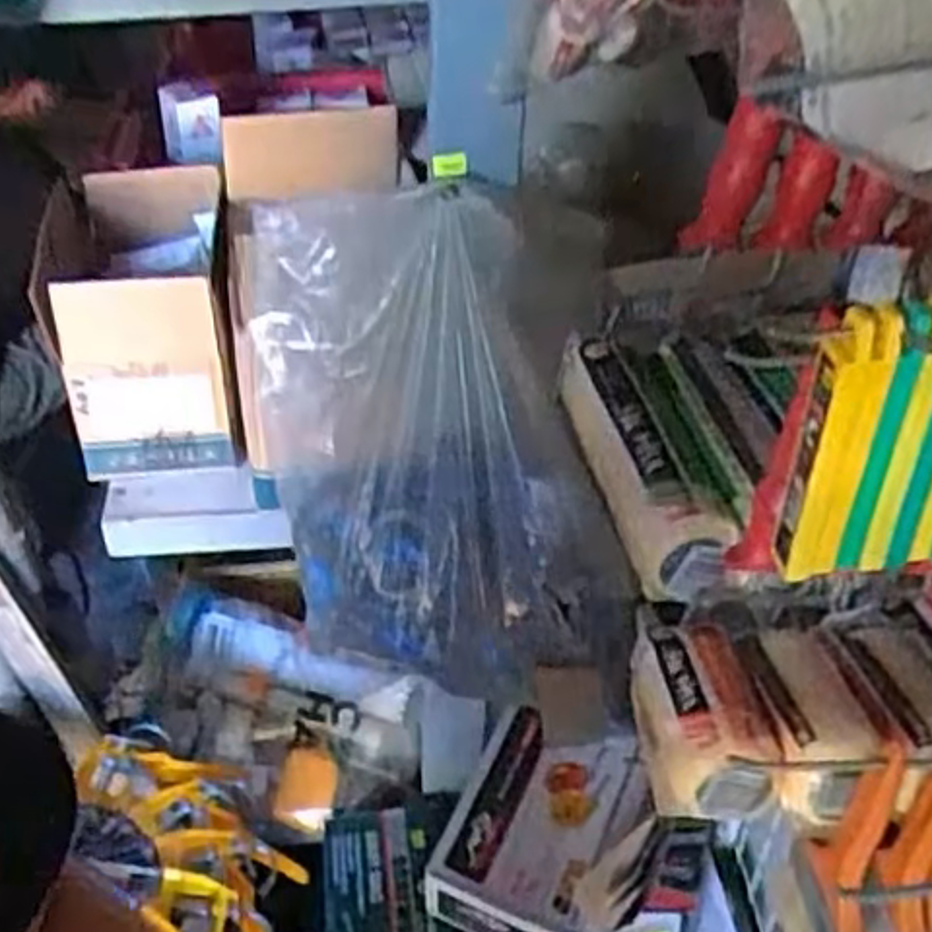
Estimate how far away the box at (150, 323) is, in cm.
106.9
